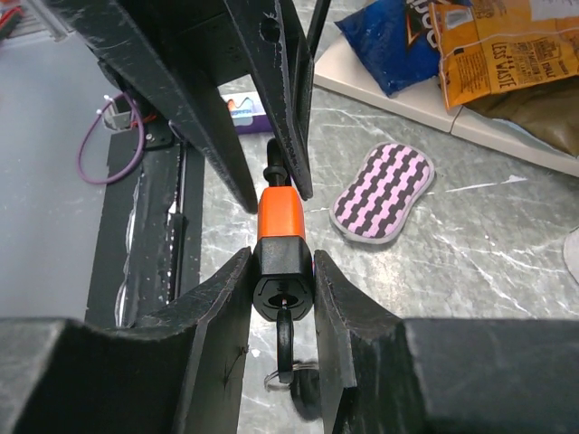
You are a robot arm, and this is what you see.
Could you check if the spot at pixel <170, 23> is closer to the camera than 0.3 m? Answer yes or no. yes
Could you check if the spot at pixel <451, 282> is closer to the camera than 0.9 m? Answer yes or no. yes
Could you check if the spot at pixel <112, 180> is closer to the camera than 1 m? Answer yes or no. yes
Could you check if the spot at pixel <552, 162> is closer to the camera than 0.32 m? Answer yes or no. no
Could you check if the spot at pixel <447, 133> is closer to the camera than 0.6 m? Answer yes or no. yes
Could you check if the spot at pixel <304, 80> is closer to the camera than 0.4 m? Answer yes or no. yes
